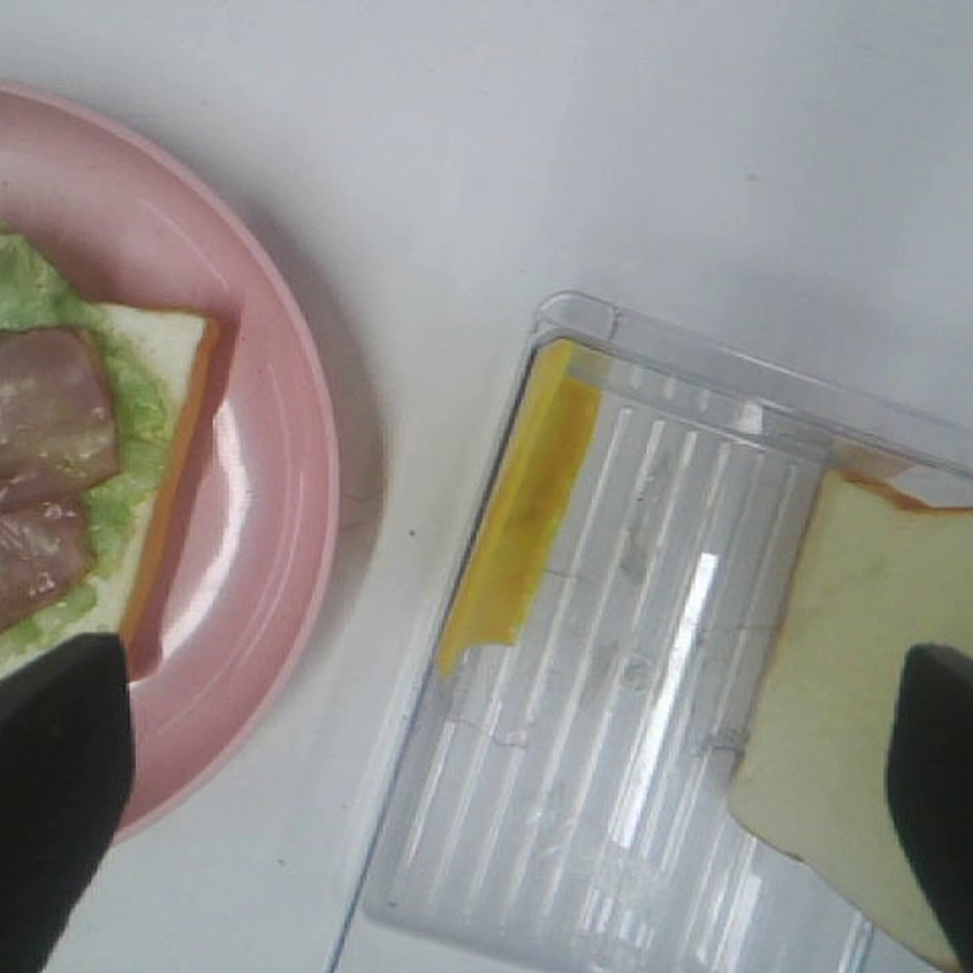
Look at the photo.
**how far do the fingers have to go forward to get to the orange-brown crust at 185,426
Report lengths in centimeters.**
About 15.8 cm, forward only.

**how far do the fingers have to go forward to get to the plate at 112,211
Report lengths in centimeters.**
About 18.8 cm, forward only.

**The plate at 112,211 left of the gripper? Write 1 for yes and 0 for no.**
1

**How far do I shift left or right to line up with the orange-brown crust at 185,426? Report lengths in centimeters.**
It's 8.7 cm to the left.

